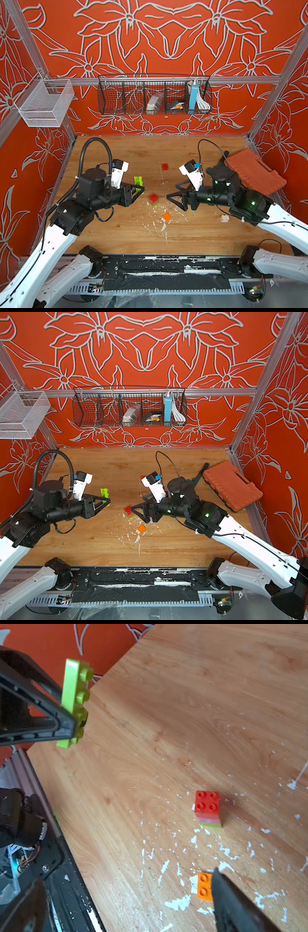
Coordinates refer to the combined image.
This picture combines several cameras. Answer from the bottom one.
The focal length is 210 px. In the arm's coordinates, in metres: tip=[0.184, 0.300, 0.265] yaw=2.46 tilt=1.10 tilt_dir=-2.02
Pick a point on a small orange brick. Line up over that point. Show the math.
Small orange brick: at (204, 886)
Where the gripper would land: (208, 907)
Gap right in the picture ≈ 0.000 m
Gap up in the picture ≈ 0.023 m
Picture right, in the arm's axes = (cos(yaw), sin(yaw)) = (cos(2.46), sin(2.46)) = (-0.777, 0.630)
Picture up, in the arm's axes = (-sin(yaw), cos(yaw)) = (-0.630, -0.777)
Move = gap right × picture right + gap up × picture up = 0.000 × (-0.777, 0.630) + 0.023 × (-0.630, -0.777) = (-0.014, -0.018) m
Target = tip + move = (0.184, 0.300) + (-0.014, -0.018) = (0.170, 0.282) m
Distance to move = √((-0.014)² + (-0.018)²) = 0.023 m
Lined up before the move (within 0.02 m)? 0.023 ≥ 0.02, so no
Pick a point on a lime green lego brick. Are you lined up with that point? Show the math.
Lime green lego brick: at (75, 700)
Where the gripper would land: (208, 907)
Gap right in the picture ≈ -0.040 m
Gap up in the picture ≈ 0.117 m
Picture right, in the arm's axes = (cos(yaw), sin(yaw)) = (cos(2.46), sin(2.46)) = (-0.777, 0.630)
Picture up, in the arm's axes = (-sin(yaw), cos(yaw)) = (-0.630, -0.777)
Move = gap right × picture right + gap up × picture up = -0.040 × (-0.777, 0.630) + 0.117 × (-0.630, -0.777) = (-0.043, -0.116) m
Target = tip + move = (0.184, 0.300) + (-0.043, -0.116) = (0.141, 0.184) m
Distance to move = √((-0.043)² + (-0.116)²) = 0.124 m
Lined up (within 0.02 m)? 0.124 ≥ 0.02, so no
